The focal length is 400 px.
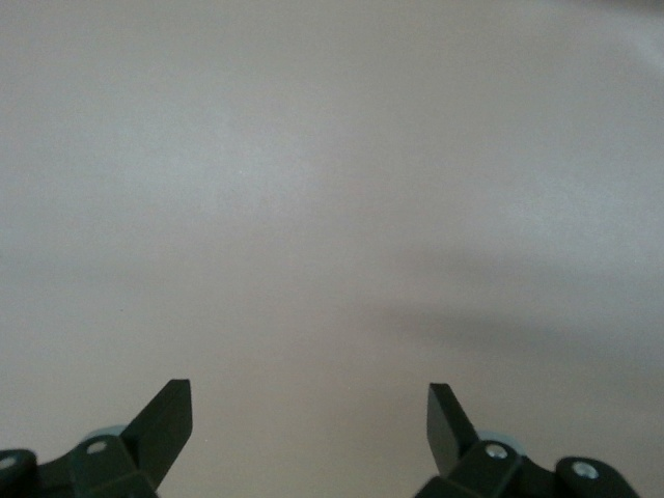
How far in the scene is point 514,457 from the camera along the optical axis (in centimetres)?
10.2

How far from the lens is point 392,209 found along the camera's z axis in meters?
0.56

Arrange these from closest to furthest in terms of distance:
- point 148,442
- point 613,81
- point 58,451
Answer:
point 148,442
point 613,81
point 58,451

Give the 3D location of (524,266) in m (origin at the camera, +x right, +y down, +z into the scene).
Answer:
(0.265, 0.018, 0.561)

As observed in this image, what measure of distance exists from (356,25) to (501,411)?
1.904ft

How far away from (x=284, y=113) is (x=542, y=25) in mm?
363

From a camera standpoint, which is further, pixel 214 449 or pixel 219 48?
pixel 214 449

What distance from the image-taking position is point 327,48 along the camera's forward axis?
1.784ft

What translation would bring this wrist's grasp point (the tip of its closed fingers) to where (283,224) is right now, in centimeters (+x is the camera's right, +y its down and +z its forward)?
(-6.2, -10.3, 40.5)

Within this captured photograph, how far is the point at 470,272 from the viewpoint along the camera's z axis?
0.56 meters

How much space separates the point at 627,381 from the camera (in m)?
0.57

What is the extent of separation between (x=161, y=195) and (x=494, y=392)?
557 mm

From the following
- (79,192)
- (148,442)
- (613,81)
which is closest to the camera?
(148,442)

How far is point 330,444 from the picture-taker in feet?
1.96

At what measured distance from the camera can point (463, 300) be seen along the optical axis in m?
0.57

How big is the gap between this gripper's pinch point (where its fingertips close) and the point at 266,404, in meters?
0.47

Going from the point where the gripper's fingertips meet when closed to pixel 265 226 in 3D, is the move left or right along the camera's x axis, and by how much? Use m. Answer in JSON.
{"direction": "left", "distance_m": 0.089}

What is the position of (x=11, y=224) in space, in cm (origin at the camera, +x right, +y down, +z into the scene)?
(-47.5, -4.2, 58.5)

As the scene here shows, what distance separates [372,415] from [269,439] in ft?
0.53

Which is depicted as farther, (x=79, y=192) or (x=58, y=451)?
(x=58, y=451)

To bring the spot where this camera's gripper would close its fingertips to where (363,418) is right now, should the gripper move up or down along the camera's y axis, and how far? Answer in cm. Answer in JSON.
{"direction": "down", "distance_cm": 18.1}

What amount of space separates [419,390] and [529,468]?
0.51 m

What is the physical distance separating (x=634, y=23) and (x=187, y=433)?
691 mm

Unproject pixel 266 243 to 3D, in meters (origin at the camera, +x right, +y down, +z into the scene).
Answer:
(-0.098, -0.014, 0.573)

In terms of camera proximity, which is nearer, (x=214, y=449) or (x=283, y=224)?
(x=283, y=224)

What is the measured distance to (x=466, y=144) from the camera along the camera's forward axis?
549 millimetres

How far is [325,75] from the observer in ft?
1.80
